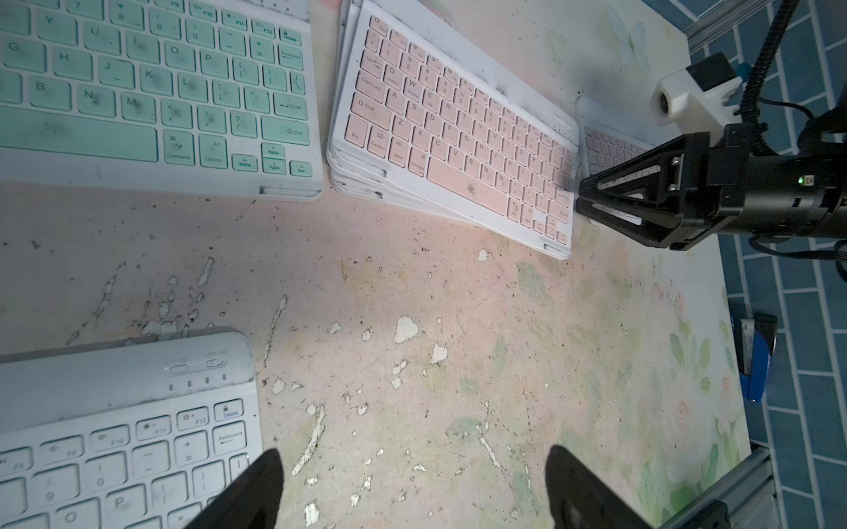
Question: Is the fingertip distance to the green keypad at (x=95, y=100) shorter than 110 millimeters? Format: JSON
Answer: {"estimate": false}

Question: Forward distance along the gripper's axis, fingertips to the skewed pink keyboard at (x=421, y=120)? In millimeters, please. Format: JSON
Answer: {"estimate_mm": 195}

